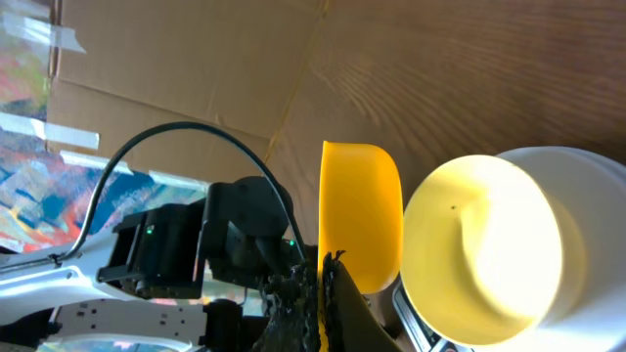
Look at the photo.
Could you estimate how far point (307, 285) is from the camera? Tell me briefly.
The camera is 83mm from point (307, 285).
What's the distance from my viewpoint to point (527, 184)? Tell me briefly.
The depth is 174mm.
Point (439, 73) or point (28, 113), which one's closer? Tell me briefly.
Going with point (439, 73).
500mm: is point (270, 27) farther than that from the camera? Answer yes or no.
Yes
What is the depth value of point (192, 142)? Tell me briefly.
927mm, roughly.
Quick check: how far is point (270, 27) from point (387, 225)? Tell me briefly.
It comes to 825mm.
